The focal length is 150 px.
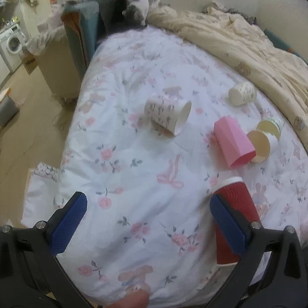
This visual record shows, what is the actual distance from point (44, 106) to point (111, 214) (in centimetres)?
117.5

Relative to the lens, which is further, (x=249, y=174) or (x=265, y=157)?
(x=249, y=174)

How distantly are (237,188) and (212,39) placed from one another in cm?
60.5

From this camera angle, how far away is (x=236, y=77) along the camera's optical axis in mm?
423

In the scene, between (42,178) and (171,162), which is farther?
(42,178)

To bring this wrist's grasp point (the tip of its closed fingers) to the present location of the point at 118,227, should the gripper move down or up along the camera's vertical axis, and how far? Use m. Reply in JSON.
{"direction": "down", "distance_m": 0.072}

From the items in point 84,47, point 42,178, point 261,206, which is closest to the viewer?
point 261,206

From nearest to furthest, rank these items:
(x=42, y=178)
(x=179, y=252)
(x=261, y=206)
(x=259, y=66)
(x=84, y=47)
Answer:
(x=179, y=252), (x=261, y=206), (x=84, y=47), (x=259, y=66), (x=42, y=178)

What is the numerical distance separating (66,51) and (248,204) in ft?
2.750

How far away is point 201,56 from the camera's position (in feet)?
1.513

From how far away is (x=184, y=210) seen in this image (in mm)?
222

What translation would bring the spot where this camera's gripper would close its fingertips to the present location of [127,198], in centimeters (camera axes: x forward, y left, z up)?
(8.7, 3.5, -3.5)

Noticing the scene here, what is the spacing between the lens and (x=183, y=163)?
0.262 metres

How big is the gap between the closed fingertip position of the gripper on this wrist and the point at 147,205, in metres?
0.096

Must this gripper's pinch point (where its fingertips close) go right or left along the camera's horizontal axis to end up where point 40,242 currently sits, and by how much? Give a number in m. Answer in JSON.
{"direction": "left", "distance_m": 0.052}

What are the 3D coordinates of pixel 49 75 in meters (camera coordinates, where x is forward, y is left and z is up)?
(0.602, 0.617, 0.468)

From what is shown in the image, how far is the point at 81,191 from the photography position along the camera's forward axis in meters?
0.202

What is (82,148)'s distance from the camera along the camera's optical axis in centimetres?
23.4

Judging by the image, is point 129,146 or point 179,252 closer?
point 179,252

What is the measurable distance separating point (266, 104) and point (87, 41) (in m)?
0.630

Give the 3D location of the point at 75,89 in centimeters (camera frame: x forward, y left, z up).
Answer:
(74.4, 48.1, 39.8)

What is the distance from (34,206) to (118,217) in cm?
56.9

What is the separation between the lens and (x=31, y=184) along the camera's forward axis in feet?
1.642

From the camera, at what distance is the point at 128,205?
21.0cm

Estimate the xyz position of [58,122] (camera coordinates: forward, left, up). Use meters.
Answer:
(0.831, 0.652, 0.217)

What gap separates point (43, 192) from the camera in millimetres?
494

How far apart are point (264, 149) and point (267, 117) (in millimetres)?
194
